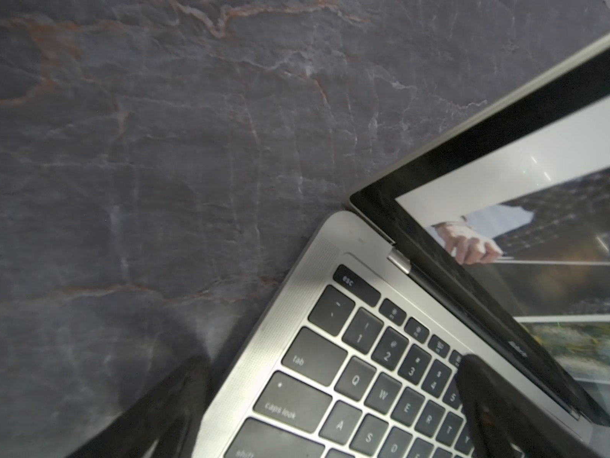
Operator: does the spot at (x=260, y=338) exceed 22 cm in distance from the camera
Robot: no
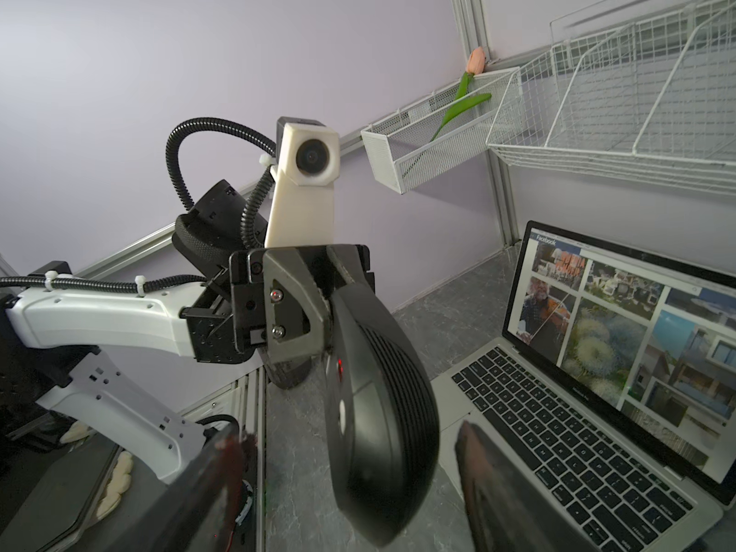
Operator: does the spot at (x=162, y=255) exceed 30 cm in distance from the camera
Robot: yes
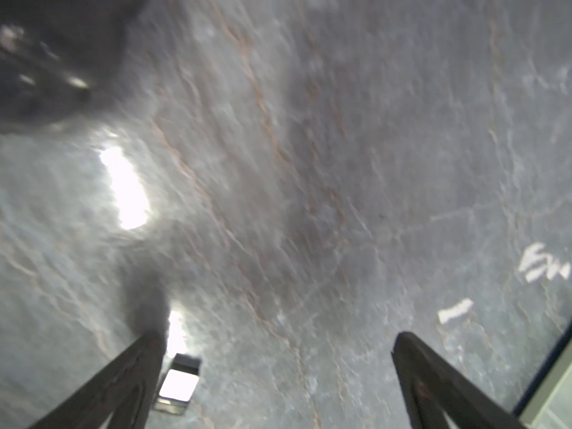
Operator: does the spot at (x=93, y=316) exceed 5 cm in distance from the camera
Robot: yes
